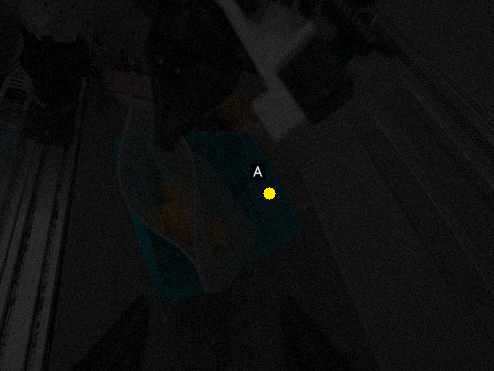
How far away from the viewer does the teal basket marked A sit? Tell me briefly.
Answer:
The teal basket marked A sits about 508 millimeters away.
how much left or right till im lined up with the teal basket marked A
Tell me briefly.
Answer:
For the teal basket marked A: 122 millimeters to the right.
